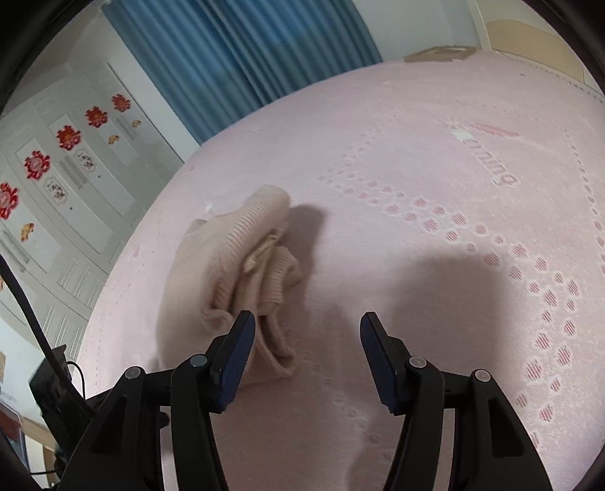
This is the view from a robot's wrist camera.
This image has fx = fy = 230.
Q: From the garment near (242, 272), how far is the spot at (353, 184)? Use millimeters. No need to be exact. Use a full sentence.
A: The 3D distance between the garment near (242, 272) and the spot at (353, 184) comes to 212 millimeters.
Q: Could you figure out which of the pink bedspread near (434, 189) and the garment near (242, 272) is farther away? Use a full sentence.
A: As for the pink bedspread near (434, 189) and the garment near (242, 272), the farther away is the pink bedspread.
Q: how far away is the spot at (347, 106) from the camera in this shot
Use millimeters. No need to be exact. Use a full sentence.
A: The spot at (347, 106) appears at a camera distance of 582 millimeters.
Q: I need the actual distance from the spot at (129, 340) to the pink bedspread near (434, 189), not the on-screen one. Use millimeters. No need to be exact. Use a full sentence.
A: The Euclidean distance from the spot at (129, 340) to the pink bedspread near (434, 189) measures 589 millimeters.
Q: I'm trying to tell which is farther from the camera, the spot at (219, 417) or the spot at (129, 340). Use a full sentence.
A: Of the two, the spot at (219, 417) and the spot at (129, 340), the farther is the spot at (129, 340).
